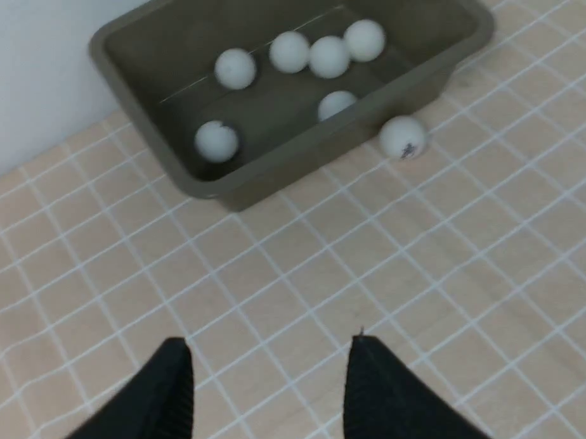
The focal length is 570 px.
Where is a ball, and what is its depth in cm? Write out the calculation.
Pixel: (364, 37)
Opposite edges: (347, 47), (383, 33)
Span in the image = sqrt((383 - 347)^2 + (47 - 33)^2) = 39 px
Actual span: about 3.7 cm
Distance from the camera = focal length * actual span / span in the image = 570 * 3.7 / 39 = 54.1 cm
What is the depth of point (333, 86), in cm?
57.5
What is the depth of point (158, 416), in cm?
8.7
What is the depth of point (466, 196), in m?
0.501
